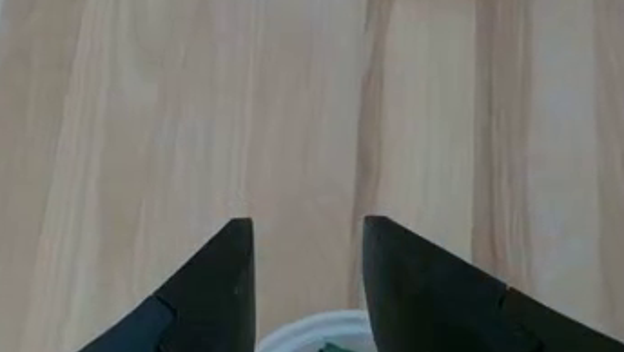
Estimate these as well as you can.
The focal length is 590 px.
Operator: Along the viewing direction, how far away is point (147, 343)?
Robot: 2.4 inches
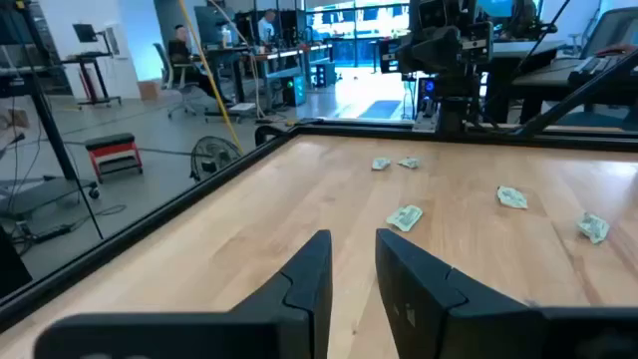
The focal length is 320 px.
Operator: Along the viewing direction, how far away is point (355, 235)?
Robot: 15.8 inches
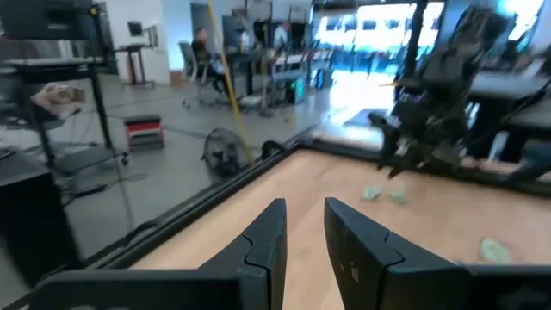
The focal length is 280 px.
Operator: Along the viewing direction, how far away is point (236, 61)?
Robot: 174.3 inches
